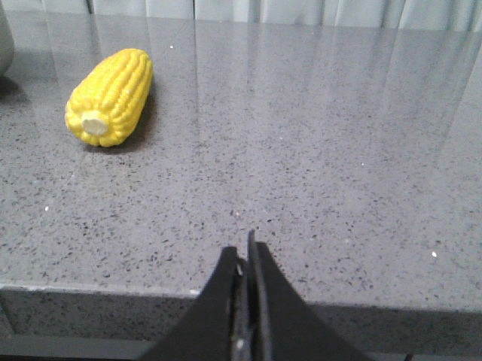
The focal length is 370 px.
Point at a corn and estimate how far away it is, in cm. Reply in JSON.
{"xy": [104, 107], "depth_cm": 26.3}
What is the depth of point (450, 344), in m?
0.185
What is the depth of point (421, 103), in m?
0.393
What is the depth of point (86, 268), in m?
0.187
